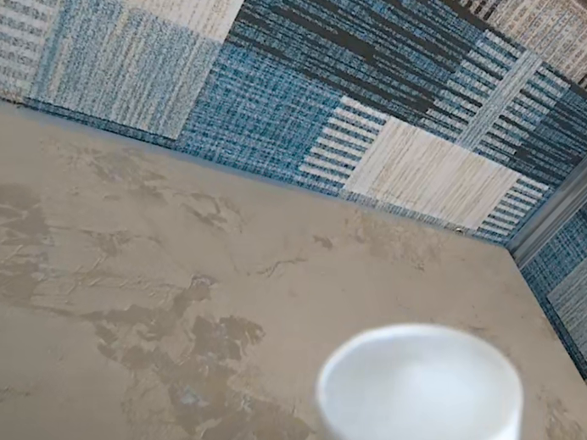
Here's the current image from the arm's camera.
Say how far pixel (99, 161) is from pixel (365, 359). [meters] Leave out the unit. 0.493
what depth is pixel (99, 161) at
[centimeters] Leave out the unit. 52.8
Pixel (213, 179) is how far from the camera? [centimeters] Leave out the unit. 58.7
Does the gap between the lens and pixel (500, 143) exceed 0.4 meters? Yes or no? yes
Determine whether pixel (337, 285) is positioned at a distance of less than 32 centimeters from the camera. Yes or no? no
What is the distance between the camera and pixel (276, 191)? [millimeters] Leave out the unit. 628
